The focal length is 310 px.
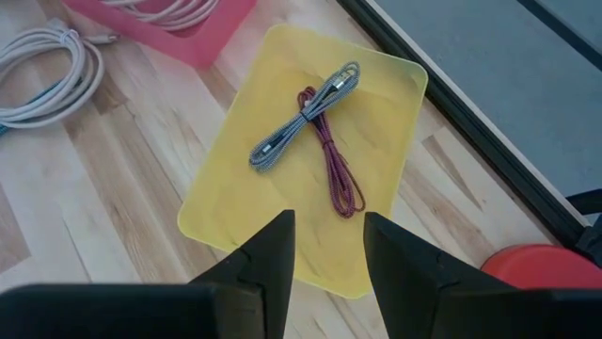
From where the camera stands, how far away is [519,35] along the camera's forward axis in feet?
4.84

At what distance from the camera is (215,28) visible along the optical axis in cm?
38.0

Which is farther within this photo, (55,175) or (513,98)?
(513,98)

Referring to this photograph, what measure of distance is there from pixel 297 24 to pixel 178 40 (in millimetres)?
166

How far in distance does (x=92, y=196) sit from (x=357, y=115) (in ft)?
1.08

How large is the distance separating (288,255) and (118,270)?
1.061ft

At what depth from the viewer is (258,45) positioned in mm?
420

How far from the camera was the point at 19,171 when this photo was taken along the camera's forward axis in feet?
1.19

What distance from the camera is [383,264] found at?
3.42 inches

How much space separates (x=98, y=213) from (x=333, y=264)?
0.891ft

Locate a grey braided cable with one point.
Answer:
(302, 119)

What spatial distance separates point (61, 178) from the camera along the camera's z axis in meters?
0.36

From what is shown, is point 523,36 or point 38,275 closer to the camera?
point 38,275

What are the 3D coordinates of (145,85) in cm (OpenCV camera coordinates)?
(-20.4, -11.3, 39.9)

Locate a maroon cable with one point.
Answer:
[334,161]

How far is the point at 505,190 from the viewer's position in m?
0.36

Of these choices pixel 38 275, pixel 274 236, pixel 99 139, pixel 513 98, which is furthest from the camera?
pixel 513 98

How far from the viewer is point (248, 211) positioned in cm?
35.0

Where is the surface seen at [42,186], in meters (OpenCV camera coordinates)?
(-0.303, 0.017, 0.356)
